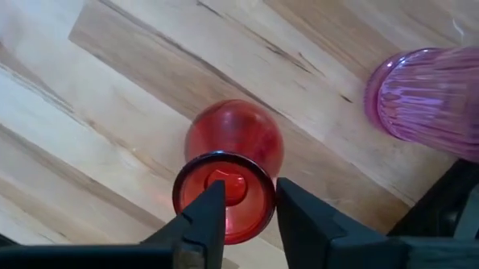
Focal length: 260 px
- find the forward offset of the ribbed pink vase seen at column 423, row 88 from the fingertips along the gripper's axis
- 5.9 cm
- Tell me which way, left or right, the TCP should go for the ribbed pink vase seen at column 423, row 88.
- right
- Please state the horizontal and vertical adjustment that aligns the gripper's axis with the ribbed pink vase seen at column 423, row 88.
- 10.6 cm to the right and 3.3 cm up
